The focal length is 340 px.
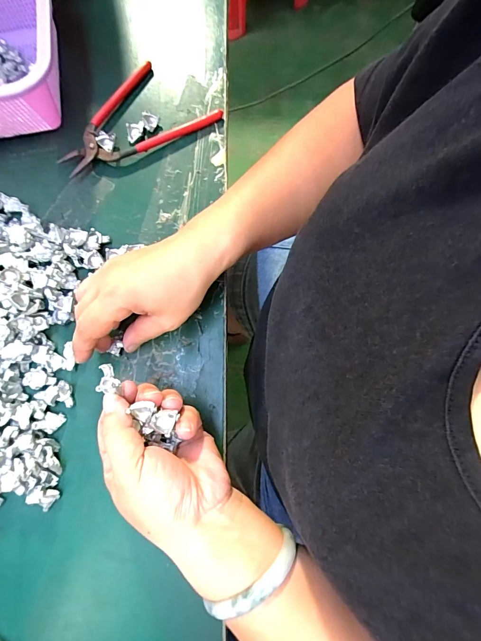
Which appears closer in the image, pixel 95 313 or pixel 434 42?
pixel 434 42

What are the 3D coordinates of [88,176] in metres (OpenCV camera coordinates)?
(-0.154, -0.146, 0.341)

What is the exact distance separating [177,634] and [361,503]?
0.695 feet

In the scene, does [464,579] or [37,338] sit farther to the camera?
[37,338]

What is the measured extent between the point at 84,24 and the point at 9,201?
234 millimetres

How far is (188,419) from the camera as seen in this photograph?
8.99 inches

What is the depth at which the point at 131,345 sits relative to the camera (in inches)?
11.12

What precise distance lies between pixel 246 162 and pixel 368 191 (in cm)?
108.5

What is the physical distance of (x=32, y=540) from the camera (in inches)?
10.52

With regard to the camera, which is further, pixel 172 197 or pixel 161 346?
pixel 172 197

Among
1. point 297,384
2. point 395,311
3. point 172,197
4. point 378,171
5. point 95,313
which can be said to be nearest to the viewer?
point 395,311

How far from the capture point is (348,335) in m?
0.170

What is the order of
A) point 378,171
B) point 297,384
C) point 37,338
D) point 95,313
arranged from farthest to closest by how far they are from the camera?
point 37,338
point 95,313
point 297,384
point 378,171

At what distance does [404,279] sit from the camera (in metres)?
0.152

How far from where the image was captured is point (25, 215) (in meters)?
0.324

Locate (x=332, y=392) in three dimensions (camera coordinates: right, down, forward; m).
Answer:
(0.047, 0.037, 0.173)

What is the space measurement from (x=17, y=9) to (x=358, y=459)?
53.2 centimetres

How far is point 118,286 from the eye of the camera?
23.0cm

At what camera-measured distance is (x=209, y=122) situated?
0.347 meters

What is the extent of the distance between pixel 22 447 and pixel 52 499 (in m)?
0.050

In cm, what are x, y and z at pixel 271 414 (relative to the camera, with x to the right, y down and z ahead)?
(2.1, 6.5, 23.1)

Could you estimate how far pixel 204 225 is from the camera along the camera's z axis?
10.19 inches

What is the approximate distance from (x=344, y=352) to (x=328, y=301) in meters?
0.030
